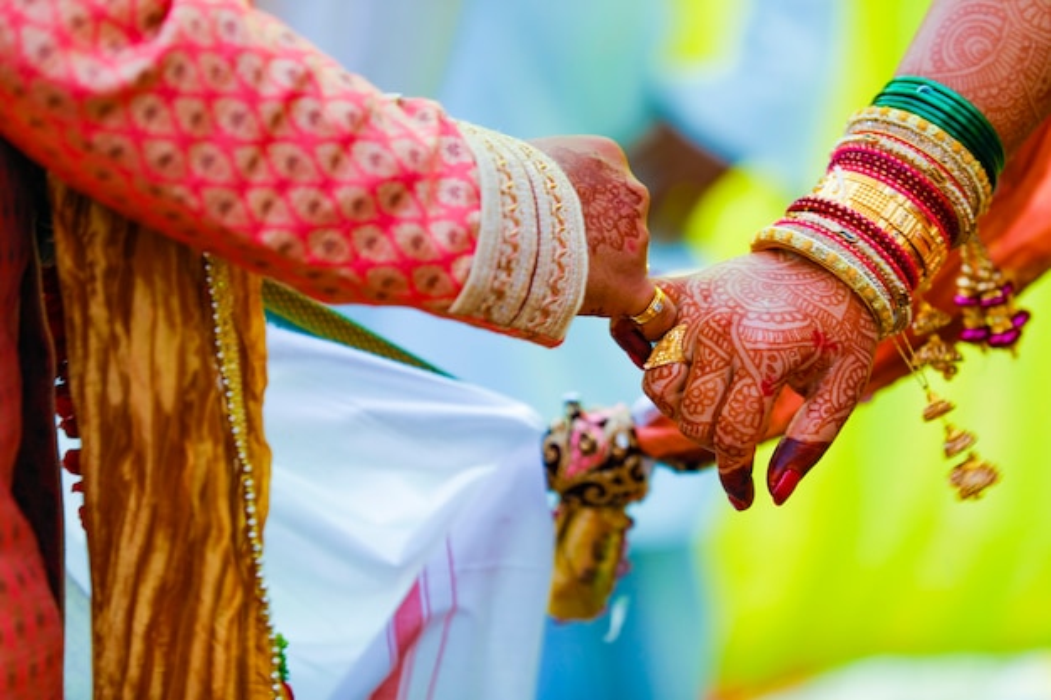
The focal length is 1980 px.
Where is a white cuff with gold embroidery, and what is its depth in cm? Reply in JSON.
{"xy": [524, 242], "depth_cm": 78.0}
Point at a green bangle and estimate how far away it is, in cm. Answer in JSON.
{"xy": [947, 118], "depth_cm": 90.7}
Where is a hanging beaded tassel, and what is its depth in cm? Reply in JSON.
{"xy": [954, 435], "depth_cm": 94.4}
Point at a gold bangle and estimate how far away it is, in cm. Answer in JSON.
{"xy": [836, 269], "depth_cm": 87.2}
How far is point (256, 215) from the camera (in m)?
0.747
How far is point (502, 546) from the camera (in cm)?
106.7
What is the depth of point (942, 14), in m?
0.945
